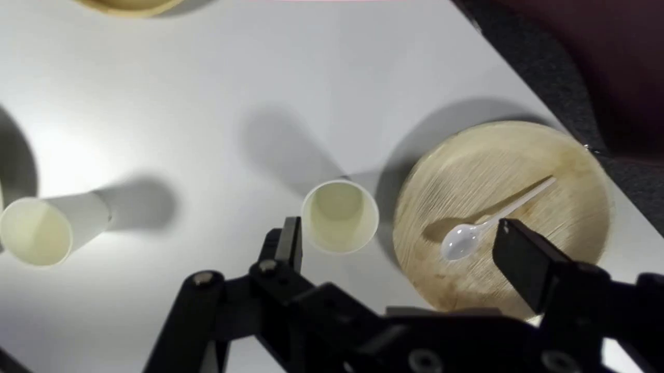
Query: Length of the straight line joining the white spoon at (469, 236) and the white tapered cup at (340, 217), in meters? Just the number.
Result: 0.159
Query: Depth to the surface at (499, 160), please. Use meters. Just the number.
Result: 0.416
Query: Tell me the distance from the viewpoint to the round wood-toned plate at (503, 149). Use meters. Just the number.
Result: 0.413
Query: distance from camera to the surface at (108, 109), in meters? Just the number.
Result: 0.421
Query: What is the depth value of the white tapered cup at (340, 217), in meters? Just the number.
Result: 0.434
Query: How far away does the white spoon at (469, 236) sit from the point where this was shot, in meters? Just the number.
Result: 0.434
